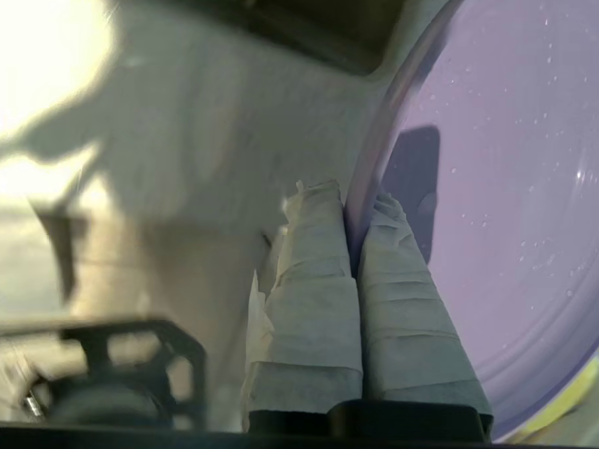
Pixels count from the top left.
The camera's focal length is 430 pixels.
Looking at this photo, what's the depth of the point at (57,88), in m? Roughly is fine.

0.18m

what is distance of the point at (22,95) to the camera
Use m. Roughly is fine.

0.18m

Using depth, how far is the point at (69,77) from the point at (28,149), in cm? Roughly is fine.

4cm

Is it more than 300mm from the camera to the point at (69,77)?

no

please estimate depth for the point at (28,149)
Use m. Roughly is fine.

0.19m

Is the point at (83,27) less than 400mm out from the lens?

yes

